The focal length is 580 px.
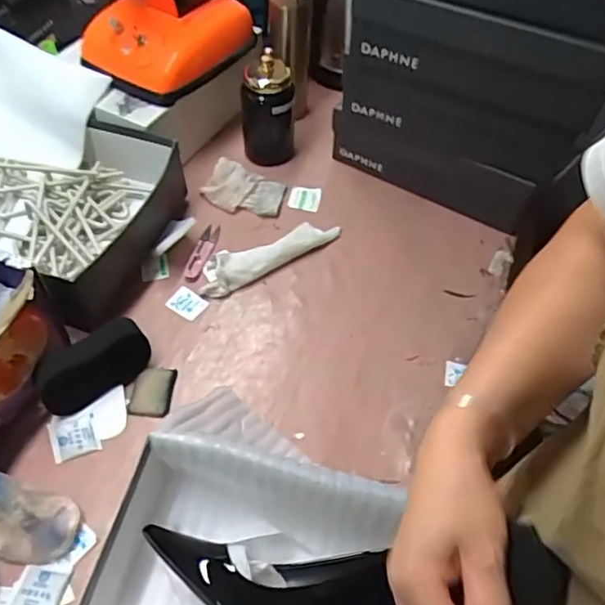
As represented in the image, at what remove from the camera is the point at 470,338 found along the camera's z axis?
2.346ft

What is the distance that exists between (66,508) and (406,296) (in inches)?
18.13

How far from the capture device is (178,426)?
552 millimetres

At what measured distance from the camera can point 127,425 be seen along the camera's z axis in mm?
635

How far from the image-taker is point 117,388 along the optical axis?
2.123 feet

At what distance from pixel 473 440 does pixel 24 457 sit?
48.5 centimetres

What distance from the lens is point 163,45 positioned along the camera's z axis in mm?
753

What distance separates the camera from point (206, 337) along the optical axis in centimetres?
70.6

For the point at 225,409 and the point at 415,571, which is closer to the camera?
the point at 415,571

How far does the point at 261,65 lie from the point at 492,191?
35.7 centimetres

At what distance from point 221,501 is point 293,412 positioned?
5.24 inches

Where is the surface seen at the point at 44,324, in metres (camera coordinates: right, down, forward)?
(-0.270, 0.023, 0.602)

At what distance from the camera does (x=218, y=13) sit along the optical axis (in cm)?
80.5

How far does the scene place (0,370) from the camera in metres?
0.57

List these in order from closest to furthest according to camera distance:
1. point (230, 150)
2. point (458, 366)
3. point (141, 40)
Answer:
point (458, 366)
point (141, 40)
point (230, 150)

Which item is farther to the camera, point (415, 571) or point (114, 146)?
point (114, 146)

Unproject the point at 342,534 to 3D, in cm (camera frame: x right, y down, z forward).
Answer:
(3.7, 21.8, 54.8)

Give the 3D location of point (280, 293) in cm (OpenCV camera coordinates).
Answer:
(-2.9, -1.1, 74.6)

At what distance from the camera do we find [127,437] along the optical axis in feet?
2.03

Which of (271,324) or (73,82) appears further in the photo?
(73,82)

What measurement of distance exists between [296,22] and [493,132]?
1.121ft

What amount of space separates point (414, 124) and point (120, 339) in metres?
0.46

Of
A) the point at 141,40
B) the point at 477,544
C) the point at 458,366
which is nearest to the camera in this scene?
the point at 477,544
